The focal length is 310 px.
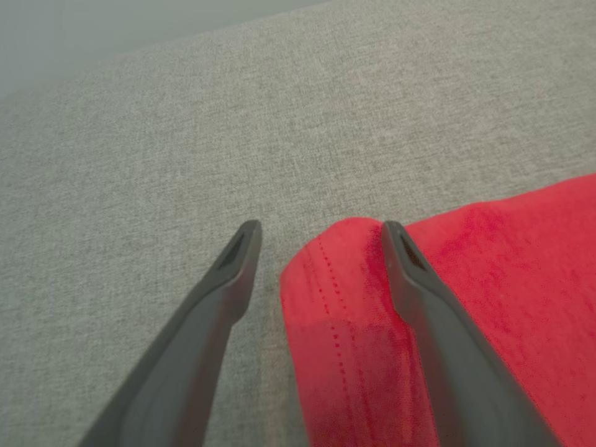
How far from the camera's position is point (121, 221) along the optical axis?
0.145m

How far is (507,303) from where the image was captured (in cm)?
9.7

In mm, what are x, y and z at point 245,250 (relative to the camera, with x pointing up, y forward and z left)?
(-8, 92, 15)

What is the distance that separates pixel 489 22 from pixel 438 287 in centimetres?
17.0

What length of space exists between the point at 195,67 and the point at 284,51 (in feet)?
0.184

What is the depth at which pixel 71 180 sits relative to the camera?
0.537ft

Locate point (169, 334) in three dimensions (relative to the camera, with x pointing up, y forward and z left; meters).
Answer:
(-0.024, 0.068, 0.028)

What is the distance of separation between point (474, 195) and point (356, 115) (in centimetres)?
6.5

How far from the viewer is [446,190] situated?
120 millimetres

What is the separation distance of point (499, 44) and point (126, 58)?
0.232 metres

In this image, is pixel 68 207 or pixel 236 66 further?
pixel 236 66

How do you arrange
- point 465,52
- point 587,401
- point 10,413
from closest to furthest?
point 587,401
point 10,413
point 465,52

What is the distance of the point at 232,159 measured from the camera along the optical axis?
0.147m

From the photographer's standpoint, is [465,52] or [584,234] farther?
[465,52]

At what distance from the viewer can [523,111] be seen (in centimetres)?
12.8

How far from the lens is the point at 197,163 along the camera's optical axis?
0.150m

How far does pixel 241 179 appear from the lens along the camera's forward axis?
0.141 m

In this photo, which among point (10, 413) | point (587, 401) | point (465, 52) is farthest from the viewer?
point (465, 52)

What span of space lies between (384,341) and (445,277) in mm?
31

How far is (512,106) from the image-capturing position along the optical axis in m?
0.129

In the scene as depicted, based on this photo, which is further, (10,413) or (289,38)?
(289,38)

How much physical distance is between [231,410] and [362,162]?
4.25 inches

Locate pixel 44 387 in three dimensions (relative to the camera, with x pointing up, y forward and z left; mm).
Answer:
(-65, 122, 101)
